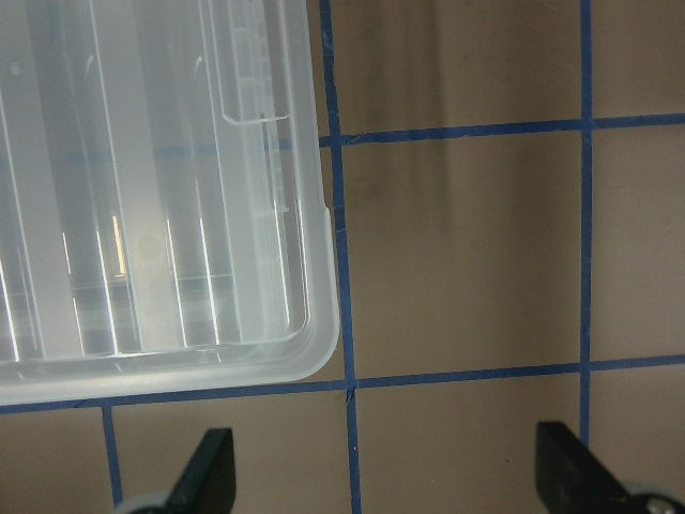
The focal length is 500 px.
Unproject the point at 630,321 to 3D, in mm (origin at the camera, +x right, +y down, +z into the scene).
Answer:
(286, 65, 496)

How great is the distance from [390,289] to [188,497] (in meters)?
0.39

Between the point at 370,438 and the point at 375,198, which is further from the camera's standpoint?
the point at 370,438

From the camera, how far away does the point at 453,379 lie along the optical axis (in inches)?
19.73

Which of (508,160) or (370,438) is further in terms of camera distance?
(370,438)

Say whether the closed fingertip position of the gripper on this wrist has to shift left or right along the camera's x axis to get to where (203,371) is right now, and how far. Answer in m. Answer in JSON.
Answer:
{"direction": "left", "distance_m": 0.098}

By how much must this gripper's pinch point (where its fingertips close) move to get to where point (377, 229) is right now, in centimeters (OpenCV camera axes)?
(1.9, -8.4, 31.8)

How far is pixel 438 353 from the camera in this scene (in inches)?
19.57

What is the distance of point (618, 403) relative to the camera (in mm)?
508

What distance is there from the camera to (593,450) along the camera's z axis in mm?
515

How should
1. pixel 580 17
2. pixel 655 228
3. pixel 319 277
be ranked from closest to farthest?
pixel 319 277 < pixel 580 17 < pixel 655 228

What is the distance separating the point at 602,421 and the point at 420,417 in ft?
0.62

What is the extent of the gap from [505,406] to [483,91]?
12.23 inches

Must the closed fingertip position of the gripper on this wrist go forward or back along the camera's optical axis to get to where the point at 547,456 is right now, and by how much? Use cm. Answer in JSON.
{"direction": "back", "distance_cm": 2.3}

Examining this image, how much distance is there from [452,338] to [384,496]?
0.594 ft

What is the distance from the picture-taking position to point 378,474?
514 millimetres

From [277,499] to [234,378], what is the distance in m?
0.28

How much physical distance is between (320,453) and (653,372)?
34.9cm

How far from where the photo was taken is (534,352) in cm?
49.9

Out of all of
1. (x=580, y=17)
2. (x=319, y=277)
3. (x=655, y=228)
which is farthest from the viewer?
(x=655, y=228)

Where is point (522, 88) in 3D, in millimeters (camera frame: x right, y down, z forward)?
(165, -157, 462)

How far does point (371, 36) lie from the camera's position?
1.485 ft

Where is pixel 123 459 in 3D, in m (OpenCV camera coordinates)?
(-0.225, 0.206, 0.505)

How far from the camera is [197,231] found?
0.37 meters

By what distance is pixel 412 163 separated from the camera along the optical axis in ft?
1.54

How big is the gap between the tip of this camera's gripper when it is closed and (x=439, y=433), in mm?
379

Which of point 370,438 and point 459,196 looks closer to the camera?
point 459,196
